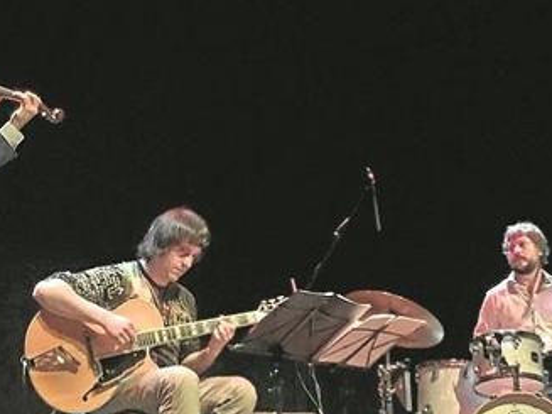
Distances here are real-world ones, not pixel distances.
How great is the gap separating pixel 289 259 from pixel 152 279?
5.69 ft

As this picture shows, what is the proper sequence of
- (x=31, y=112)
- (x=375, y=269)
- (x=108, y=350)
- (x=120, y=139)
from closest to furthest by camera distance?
(x=31, y=112)
(x=108, y=350)
(x=120, y=139)
(x=375, y=269)

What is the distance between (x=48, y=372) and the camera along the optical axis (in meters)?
4.41

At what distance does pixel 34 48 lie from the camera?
18.0ft

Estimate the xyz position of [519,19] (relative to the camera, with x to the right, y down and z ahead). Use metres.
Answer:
(1.60, -1.23, 7.22)

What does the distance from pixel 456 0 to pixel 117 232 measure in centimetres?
283

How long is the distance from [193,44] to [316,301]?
8.64 ft

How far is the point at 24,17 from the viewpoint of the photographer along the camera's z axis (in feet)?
18.0

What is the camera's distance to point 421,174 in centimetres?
712

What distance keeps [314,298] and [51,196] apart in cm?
202

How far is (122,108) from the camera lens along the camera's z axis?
5.81 m

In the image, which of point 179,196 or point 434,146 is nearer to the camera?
point 179,196

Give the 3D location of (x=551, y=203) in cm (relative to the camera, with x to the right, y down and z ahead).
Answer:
(184, -2, 731)

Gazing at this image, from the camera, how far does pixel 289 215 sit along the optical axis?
6.49 metres

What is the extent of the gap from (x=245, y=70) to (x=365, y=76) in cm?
91

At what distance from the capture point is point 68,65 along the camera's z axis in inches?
221

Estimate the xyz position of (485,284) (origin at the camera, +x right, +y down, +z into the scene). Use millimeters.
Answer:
(1388, 516, 7232)

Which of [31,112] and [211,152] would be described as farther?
[211,152]

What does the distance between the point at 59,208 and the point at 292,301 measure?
1975 millimetres

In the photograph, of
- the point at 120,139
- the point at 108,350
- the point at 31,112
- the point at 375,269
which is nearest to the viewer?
the point at 31,112

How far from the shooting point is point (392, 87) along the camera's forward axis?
278 inches

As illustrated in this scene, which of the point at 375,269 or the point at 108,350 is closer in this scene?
the point at 108,350

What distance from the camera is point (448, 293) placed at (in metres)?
7.10
